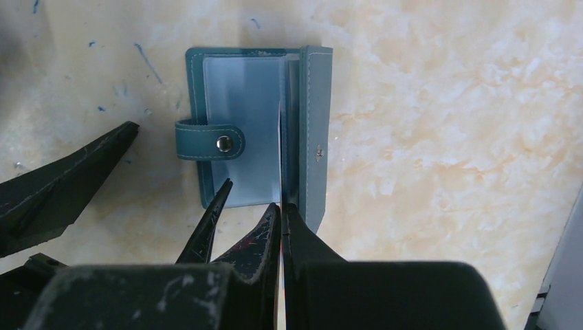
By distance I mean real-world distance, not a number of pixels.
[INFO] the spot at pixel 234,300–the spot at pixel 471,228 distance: 29.3 centimetres
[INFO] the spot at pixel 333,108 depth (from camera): 20.3 centimetres
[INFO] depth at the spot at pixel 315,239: 9.6 centimetres
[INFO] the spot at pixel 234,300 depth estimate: 3.8 centimetres
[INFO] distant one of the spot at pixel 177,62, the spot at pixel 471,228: the spot at pixel 471,228
